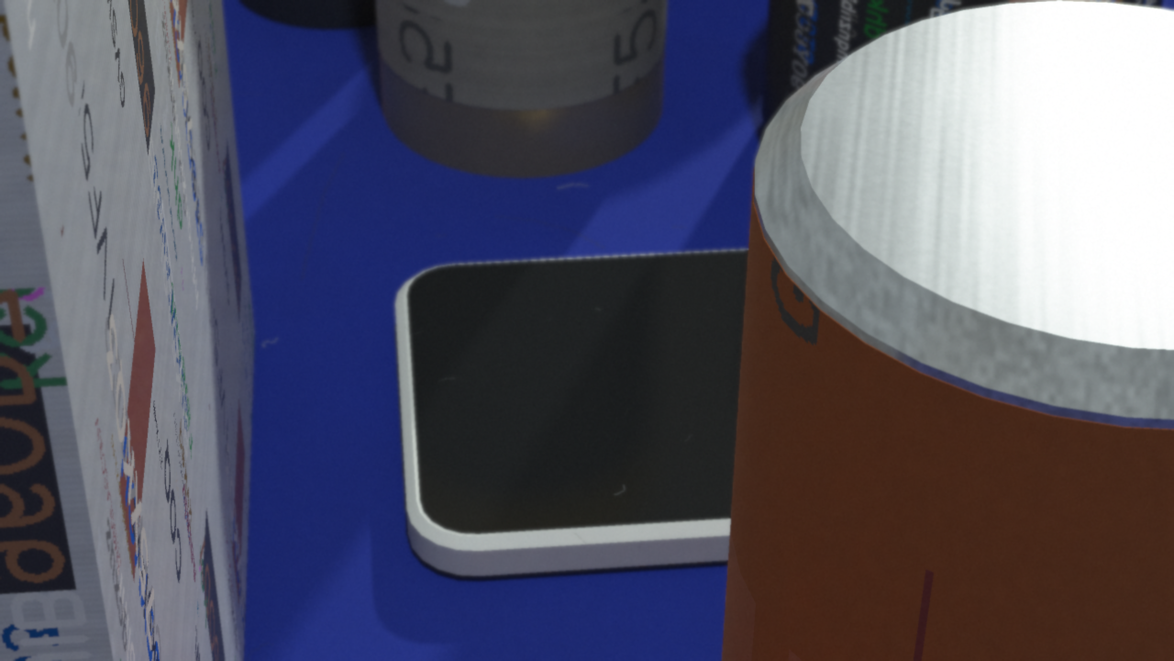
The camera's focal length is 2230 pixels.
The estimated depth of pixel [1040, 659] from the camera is 0.196 metres.
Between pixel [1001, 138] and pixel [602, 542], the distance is 0.140 metres.
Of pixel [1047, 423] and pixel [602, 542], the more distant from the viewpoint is pixel [602, 542].
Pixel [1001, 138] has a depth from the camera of 0.205 metres.
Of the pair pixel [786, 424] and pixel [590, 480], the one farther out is pixel [590, 480].
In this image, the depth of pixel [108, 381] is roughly 0.187 metres.
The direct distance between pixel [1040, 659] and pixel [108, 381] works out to 0.084 metres.
